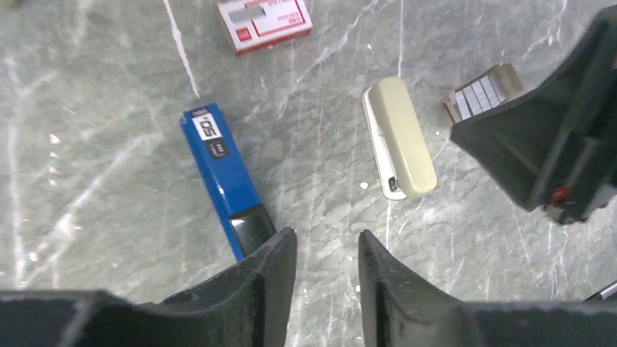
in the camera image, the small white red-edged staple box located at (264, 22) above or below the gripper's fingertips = above
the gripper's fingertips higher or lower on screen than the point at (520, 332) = higher
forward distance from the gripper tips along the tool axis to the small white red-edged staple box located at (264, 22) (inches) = 7.9
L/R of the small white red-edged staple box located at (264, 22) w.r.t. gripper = left
